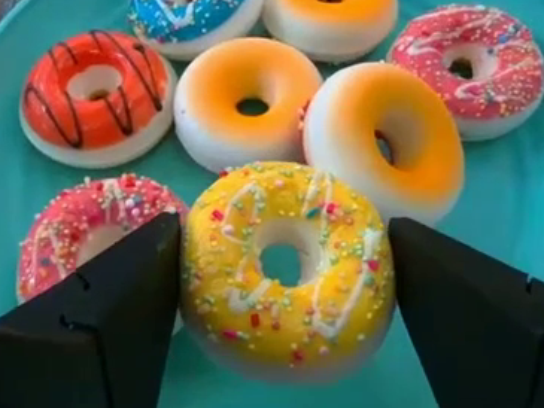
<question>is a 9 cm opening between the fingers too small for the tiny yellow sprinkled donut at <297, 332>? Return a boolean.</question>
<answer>False</answer>
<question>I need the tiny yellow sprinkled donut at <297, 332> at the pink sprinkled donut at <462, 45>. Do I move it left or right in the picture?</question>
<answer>right</answer>
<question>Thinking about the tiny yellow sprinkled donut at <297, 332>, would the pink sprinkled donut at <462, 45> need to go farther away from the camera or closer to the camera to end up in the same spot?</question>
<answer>closer</answer>
